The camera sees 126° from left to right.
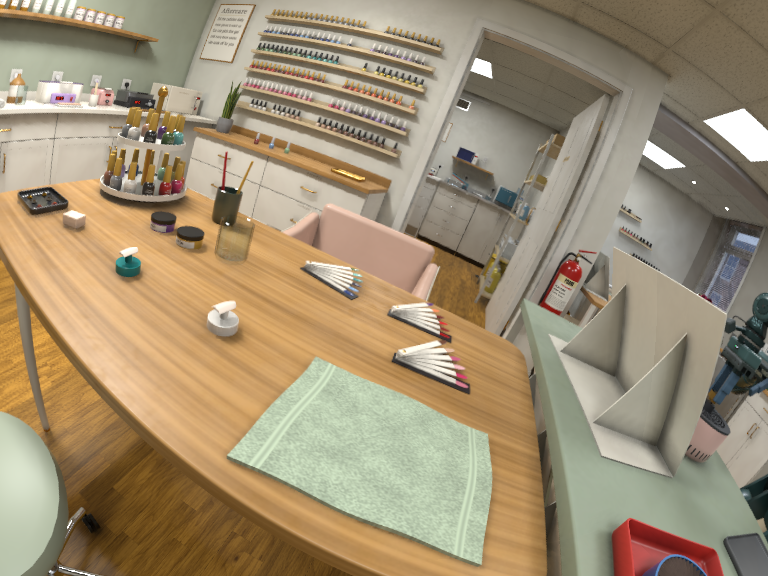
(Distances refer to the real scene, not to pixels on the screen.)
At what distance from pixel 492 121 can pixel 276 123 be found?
3.607 metres

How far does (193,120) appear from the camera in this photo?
7.027ft

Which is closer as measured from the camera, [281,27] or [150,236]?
[150,236]

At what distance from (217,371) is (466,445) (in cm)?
31.4

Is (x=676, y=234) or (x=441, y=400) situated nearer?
(x=441, y=400)

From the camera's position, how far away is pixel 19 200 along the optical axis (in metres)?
0.439

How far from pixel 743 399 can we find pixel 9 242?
3821 mm

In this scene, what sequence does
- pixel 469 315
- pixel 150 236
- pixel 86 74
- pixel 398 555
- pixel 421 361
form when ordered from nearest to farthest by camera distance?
pixel 398 555
pixel 421 361
pixel 150 236
pixel 86 74
pixel 469 315

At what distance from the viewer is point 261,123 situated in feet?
7.528

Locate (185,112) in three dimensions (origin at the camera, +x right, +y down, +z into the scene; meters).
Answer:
(-1.567, -1.385, 2.196)

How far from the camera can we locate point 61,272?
36.2 cm

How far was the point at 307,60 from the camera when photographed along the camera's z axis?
6.558 feet

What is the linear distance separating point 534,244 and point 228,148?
7.324 ft

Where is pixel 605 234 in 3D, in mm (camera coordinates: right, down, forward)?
(1390, -336, 1864)

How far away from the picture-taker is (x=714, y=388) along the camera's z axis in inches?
19.20

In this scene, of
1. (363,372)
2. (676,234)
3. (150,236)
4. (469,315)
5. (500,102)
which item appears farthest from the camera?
(500,102)

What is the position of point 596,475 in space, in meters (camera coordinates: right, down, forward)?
(0.282, 0.249, 0.355)

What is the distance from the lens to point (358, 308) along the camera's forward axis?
0.639 m

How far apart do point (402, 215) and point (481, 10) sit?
4.906ft

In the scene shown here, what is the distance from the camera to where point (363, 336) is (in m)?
0.558

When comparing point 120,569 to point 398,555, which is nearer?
point 398,555

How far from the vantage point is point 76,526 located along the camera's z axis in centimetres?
51.5

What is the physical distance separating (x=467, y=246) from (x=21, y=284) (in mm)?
4754
